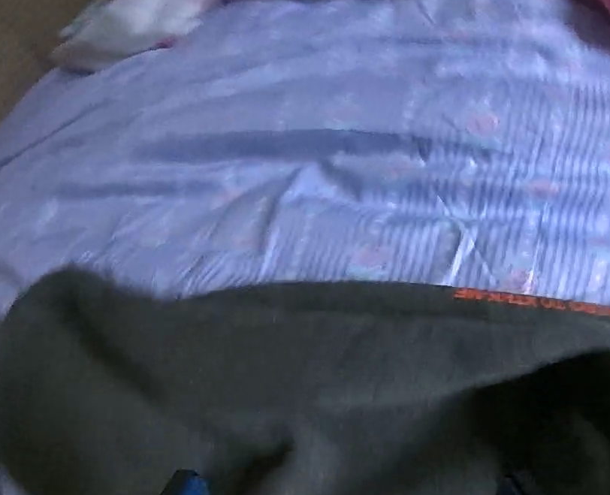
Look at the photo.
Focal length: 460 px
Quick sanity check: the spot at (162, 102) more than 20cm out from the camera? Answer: yes
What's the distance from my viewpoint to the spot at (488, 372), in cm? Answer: approx. 16.9cm
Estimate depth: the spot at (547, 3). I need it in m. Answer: approx. 0.372m
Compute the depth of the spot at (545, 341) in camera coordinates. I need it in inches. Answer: approx. 6.3in
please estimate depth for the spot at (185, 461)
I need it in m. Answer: approx. 0.243m
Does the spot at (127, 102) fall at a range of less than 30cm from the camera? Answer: no
